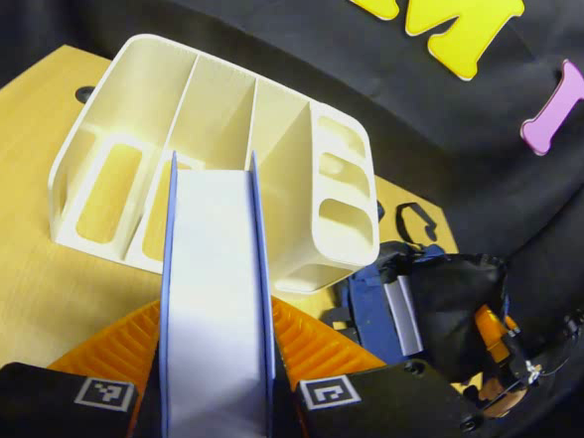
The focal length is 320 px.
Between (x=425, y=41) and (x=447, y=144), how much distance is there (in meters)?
0.290

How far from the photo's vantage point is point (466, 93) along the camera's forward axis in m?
0.580

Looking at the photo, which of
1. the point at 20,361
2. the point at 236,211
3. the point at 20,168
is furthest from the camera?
the point at 20,168

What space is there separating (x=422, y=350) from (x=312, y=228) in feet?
1.082

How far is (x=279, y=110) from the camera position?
39.4 centimetres

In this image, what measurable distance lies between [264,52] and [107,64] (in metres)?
0.308

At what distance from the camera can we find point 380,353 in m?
0.417

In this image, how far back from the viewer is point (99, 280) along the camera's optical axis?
11.05 inches

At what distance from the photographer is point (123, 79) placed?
297mm

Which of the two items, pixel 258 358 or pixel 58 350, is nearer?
pixel 258 358

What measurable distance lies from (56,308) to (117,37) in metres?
0.544

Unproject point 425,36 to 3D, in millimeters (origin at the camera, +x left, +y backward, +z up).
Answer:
(-293, -484, 381)

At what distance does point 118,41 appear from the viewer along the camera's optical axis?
1.434 feet

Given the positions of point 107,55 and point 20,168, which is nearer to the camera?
point 20,168

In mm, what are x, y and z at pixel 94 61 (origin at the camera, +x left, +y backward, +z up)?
(364, -436, 336)

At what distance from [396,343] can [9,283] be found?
519 mm

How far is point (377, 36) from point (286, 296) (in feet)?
1.751

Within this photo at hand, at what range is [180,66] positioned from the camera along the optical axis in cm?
31.3

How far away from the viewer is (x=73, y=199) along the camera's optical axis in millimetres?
293

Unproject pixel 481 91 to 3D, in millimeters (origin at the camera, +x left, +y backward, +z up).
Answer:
(-456, -571, 291)

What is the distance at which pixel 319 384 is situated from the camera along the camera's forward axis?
0.076 meters

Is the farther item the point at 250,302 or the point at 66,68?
the point at 66,68

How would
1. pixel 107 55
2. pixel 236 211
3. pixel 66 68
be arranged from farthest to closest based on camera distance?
pixel 107 55
pixel 66 68
pixel 236 211
